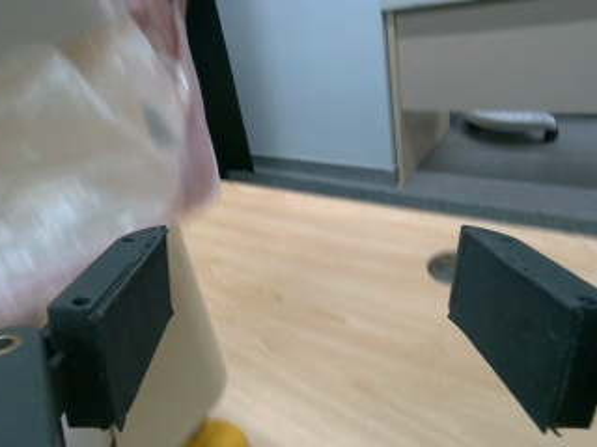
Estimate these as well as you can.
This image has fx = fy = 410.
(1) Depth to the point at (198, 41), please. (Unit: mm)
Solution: 1527 millimetres
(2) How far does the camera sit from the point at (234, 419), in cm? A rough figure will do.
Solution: 30 centimetres
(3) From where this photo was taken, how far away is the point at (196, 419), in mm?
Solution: 228 millimetres
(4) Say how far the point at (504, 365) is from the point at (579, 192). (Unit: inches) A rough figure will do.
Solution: 65 inches
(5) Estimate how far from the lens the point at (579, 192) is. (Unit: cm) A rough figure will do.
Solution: 145 centimetres
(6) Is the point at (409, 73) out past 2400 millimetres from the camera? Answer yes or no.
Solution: No
